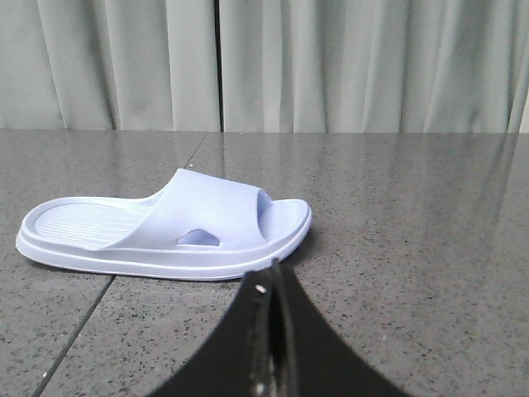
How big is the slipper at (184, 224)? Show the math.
Physical span ≈ 23.0 cm
Opposite edges: (29, 212), (306, 234)
Span in pixels = √((306 - 29)² + (234 - 212)²) = 278 px
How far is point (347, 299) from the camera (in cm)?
28.1
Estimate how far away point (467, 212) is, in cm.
41.9
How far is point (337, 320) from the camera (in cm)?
26.1
